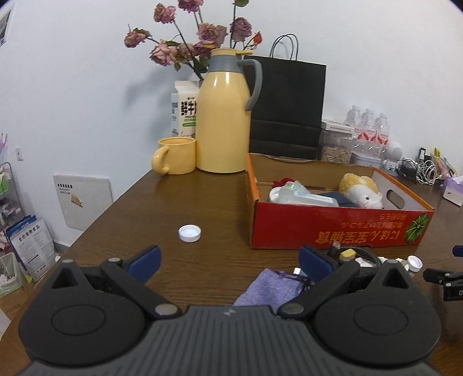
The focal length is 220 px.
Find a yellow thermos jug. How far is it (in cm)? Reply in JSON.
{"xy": [224, 102], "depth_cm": 46.3}
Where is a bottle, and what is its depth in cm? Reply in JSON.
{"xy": [381, 127], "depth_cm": 63.7}
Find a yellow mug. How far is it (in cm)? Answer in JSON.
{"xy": [176, 156], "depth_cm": 49.3}
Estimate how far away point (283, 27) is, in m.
0.566
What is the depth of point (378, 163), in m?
0.602
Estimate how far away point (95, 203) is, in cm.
91.5
